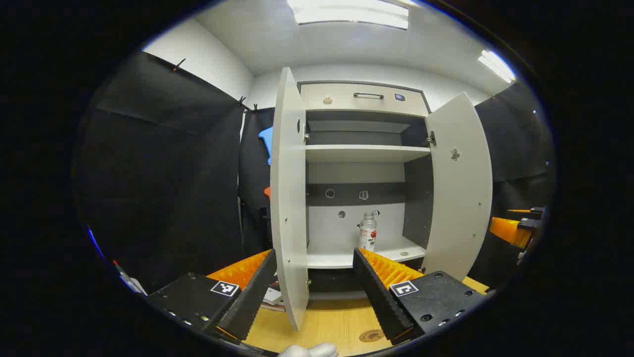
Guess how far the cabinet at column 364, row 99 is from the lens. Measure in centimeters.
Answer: Roughly 50.3 cm.
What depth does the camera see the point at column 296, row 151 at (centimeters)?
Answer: Roughly 35.9 cm.
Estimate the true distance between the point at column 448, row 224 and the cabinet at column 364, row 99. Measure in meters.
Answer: Roughly 0.577 m.
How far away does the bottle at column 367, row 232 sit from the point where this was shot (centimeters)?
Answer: Roughly 51.5 cm.
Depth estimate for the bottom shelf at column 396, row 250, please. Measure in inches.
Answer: Roughly 21.4 in.
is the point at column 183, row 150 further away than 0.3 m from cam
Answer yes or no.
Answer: Yes.
